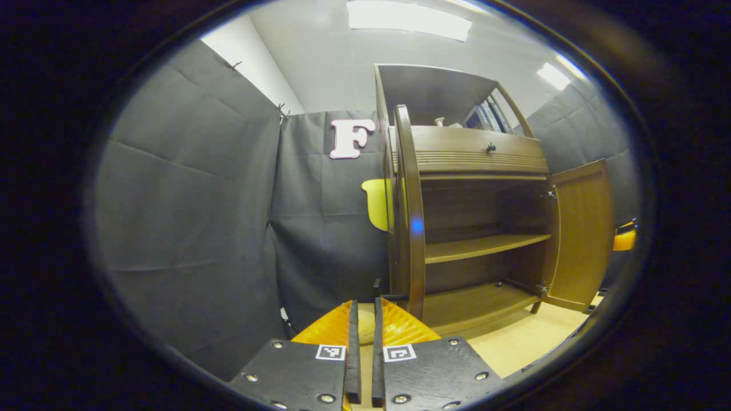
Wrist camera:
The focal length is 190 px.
> Would you say point column 346, row 297 or point column 381, row 152 is farther from the camera?
That would be point column 381, row 152.
> How much farther than point column 328, row 306 is point column 376, row 149 from the camera?
8.0 centimeters, approximately.
> Camera-to-point column 362, row 95 range?
103.6 centimeters, roughly.
> which one is more distant point column 508, row 245 or point column 277, row 326
Point column 277, row 326 is more distant.
> What's the straight distance from point column 376, row 149 over to point column 381, row 152?
That's roughly 1.7 centimeters.
